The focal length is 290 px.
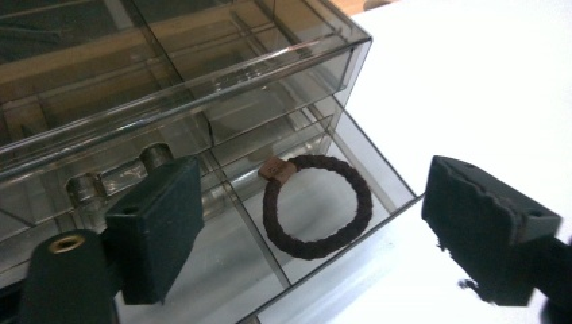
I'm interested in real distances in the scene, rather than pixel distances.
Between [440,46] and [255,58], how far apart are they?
0.892ft

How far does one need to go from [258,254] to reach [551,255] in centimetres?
14.5

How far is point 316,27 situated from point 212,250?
14.0 centimetres

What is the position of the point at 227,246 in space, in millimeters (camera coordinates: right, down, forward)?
(-37, 52, 183)

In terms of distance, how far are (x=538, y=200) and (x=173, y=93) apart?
10.63 inches

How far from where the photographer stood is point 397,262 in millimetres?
189

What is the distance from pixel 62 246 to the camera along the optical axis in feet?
0.20

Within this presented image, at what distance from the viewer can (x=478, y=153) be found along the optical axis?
241 mm

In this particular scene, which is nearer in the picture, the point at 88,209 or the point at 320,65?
the point at 88,209

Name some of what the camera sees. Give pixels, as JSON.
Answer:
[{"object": "smoky transparent organizer box", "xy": [169, 61]}, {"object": "dark brown hair tie", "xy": [317, 205]}]

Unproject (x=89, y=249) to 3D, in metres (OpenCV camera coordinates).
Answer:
(-0.041, 0.018, 0.060)

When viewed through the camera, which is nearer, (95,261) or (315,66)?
(95,261)

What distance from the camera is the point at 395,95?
264mm

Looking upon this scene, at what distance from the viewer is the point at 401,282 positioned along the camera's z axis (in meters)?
0.18

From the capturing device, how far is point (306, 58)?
120 mm

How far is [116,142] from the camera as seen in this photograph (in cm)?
9.5

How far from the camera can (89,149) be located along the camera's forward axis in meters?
0.09
